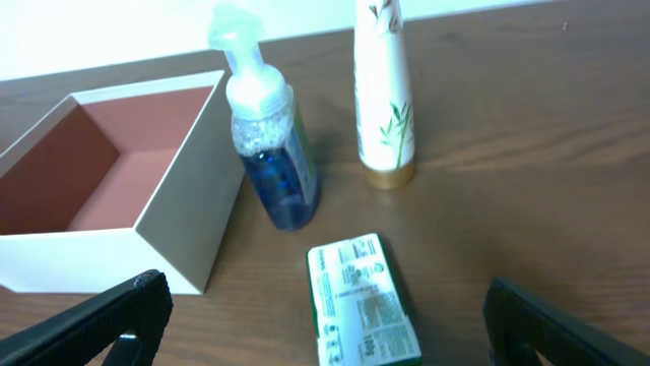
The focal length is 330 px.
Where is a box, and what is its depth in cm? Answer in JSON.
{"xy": [123, 169], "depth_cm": 40.0}
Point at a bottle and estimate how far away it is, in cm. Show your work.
Pixel: (269, 137)
Edge pixels: (231, 125), (296, 105)
Size in pixels = sqrt((296 - 231)^2 + (125 - 105)^2) = 68 px
Real size: about 4.8 cm
Distance from the camera = focal length * real size / size in pixels = 330 * 4.8 / 68 = 23.3 cm
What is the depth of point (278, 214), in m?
0.273
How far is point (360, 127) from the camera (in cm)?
26.8
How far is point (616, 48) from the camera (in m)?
0.378
